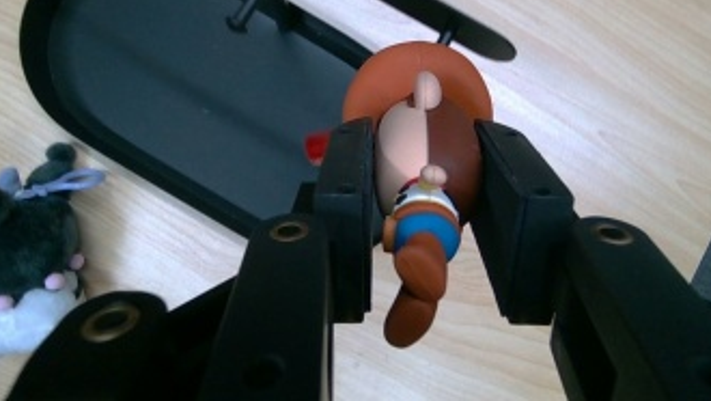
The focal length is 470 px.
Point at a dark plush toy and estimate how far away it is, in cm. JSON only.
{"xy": [18, 242], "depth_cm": 27.3}
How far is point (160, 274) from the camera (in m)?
0.335
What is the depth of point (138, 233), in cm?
33.6
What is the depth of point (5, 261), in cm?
26.8
